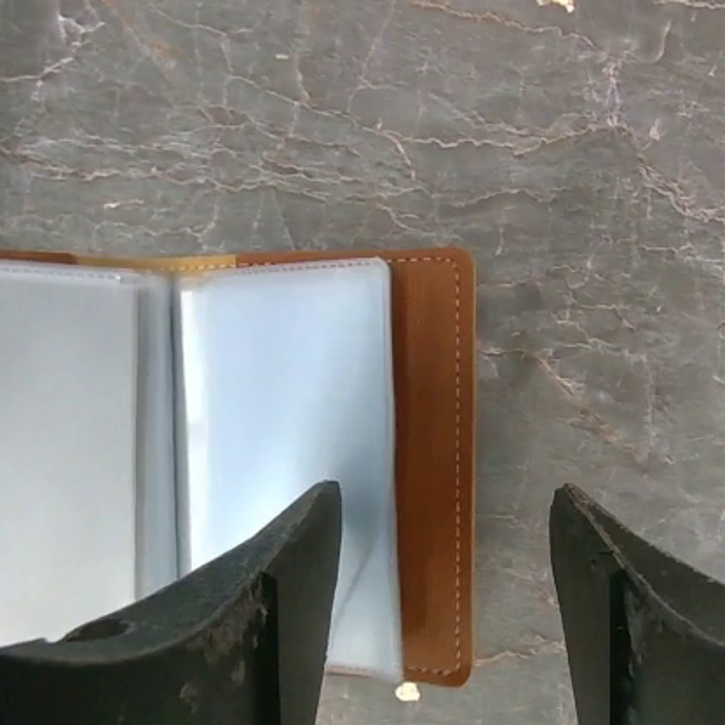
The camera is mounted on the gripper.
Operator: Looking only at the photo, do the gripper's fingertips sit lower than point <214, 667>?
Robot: no
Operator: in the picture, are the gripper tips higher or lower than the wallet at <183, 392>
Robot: lower
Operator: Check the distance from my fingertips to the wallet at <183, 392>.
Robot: 7.1 centimetres
